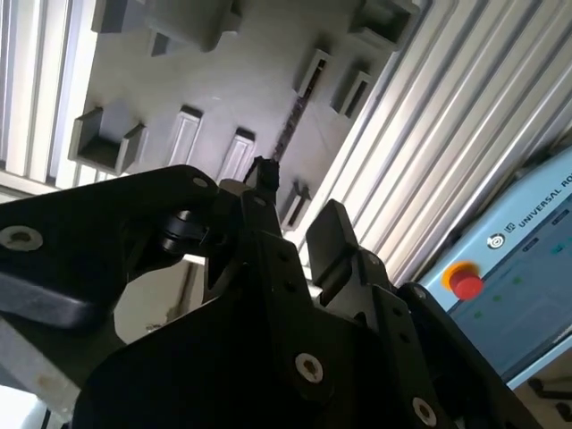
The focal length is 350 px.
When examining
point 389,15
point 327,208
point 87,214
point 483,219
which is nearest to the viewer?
point 87,214

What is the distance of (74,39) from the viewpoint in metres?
0.261

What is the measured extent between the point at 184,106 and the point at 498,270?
343 mm

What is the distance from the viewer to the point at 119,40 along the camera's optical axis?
0.258m

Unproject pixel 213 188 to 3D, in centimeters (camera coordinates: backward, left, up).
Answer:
(-10.9, 2.2, 0.8)

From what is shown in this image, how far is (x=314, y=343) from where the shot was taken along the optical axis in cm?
6.9

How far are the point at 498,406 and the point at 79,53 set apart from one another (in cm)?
32.2

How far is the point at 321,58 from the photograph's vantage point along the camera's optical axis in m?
0.254

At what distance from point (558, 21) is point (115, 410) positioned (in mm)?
379

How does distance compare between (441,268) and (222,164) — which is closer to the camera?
(222,164)

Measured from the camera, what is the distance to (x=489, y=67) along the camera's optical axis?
0.960ft

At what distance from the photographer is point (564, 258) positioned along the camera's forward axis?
1.184ft

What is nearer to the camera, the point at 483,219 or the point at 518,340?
the point at 483,219

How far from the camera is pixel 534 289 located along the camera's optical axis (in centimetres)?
37.9

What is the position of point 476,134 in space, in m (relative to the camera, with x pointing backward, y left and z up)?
(-0.320, -0.175, 0.072)

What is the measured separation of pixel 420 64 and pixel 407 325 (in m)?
0.264

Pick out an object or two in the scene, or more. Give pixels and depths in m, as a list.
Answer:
- ram (291, 135): 0.300 m

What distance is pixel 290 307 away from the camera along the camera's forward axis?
74 millimetres
